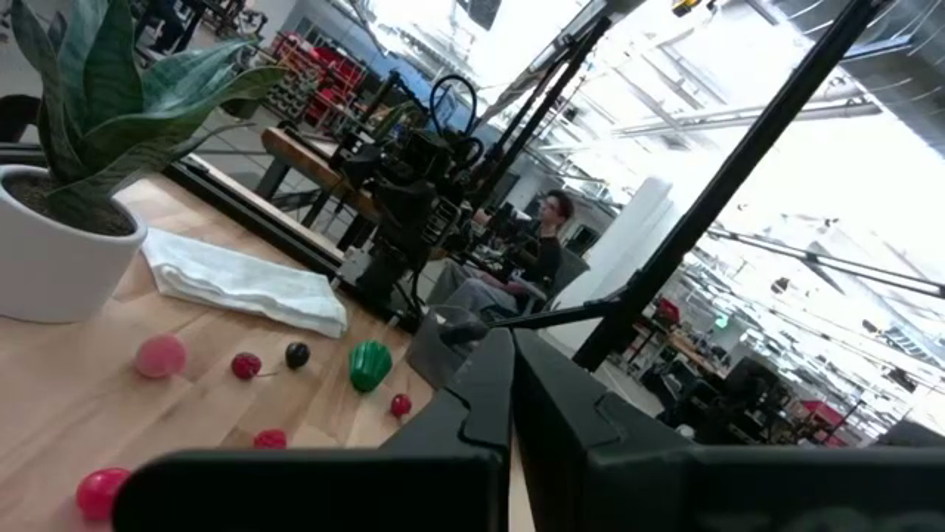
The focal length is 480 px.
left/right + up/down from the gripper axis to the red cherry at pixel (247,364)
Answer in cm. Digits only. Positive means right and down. -21.4, 16.8
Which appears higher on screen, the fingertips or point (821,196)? point (821,196)
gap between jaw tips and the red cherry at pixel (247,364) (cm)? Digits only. 38.5
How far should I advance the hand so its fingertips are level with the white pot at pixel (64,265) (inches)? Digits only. 8.1
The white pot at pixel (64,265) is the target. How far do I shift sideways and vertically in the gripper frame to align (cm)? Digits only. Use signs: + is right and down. -29.1, 5.1
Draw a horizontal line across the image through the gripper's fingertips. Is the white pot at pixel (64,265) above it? yes
